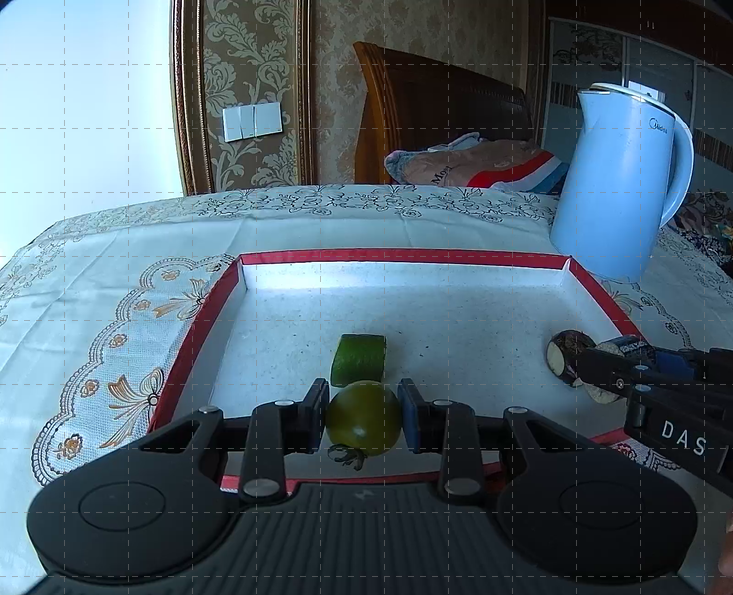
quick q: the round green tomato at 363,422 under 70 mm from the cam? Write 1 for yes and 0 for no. 0
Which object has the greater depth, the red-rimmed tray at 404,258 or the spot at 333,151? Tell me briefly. The spot at 333,151 is further away.
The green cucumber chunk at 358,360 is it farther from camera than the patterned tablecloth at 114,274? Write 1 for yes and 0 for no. 0
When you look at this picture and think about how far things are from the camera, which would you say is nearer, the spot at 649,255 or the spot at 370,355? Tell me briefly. That's the spot at 370,355.
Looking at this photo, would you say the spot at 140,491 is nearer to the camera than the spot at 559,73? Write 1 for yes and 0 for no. 1
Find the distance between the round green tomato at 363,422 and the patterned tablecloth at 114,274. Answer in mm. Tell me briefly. approx 354 mm
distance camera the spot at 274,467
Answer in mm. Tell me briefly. Maybe 67 mm.
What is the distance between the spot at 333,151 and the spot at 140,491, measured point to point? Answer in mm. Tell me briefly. Somewhere around 1189 mm.
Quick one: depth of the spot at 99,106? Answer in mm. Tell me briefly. Close to 510 mm.
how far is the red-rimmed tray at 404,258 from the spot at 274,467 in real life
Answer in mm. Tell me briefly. It's about 242 mm.
